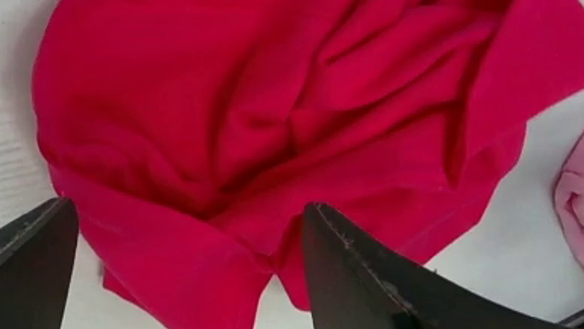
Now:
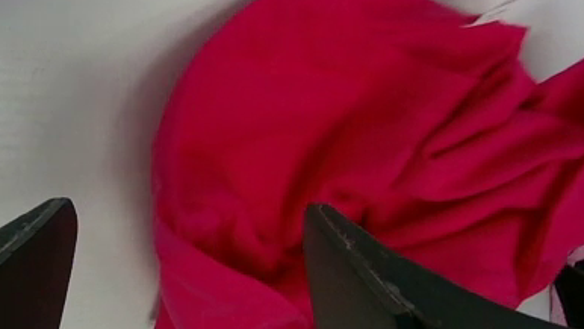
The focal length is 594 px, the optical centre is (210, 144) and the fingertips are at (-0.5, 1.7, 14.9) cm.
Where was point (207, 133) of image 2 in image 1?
[98, 81]
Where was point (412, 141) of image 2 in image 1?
[306, 54]
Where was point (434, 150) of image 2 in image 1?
[328, 57]
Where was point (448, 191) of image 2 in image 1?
[359, 97]
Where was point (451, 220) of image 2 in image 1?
[370, 124]
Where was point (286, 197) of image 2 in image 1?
[206, 136]
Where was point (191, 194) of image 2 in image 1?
[89, 140]
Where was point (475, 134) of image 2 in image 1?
[369, 35]
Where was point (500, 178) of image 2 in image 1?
[408, 75]
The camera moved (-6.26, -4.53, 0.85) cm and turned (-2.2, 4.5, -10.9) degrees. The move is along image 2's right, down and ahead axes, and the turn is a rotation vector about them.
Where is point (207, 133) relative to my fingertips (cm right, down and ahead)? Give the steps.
In image 1: (98, 81)
Lens distortion: small
Corrected for the turn = (98, 81) rotated by (2.2, -4.5, 10.9) degrees = (65, 32)
Parallax in x = 65 - 207 = -142 px
Pixels from centre = 65 - 210 = -145 px
Depth = (focal length × move right - pixels from centre × move ahead) / parallax = (594 × (-6.26) - (-145) × 0.85) / (-142) = (-3718.44 - (-123.25)) / (-142) = -3595.19 / (-142) = 25.3 cm
Right of the camera = (x - centre x) × depth / focal length = (207 - 210) × 25.3 / 594 = -0.1 cm
Down from the camera = (y - centre y) × depth / focal length = (133 - 144) × 25.3 / 594 = -0.5 cm
Offset = (right, down, depth) - fingertips = (-0.1, -0.5, 25.3) - (-0.5, 1.7, 14.9) = (0.4, -2.2, 10.4) cm
Between the fingers? no
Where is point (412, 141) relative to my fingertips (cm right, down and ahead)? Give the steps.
In image 1: (306, 54)
Lens distortion: small
Corrected for the turn = (306, 54) rotated by (2.2, -4.5, 10.9) degrees = (277, 47)
Parallax in x = 277 - 412 = -135 px
Pixels from centre = 277 - 210 = 67 px
Depth = (focal length × move right - pixels from centre × move ahead) / parallax = (594 × (-6.26) - 67 × 0.85) / (-135) = (-3718.44 - 56.95) / (-135) = -3775.39 / (-135) = 28.0 cm
Right of the camera = (x - centre x) × depth / focal length = (412 - 210) × 28.0 / 594 = 9.5 cm
Down from the camera = (y - centre y) × depth / focal length = (141 - 144) × 28.0 / 594 = -0.1 cm
Offset = (right, down, depth) - fingertips = (9.5, -0.1, 28.0) - (-0.5, 1.7, 14.9) = (10.0, -1.8, 13.1) cm
Between the fingers? no
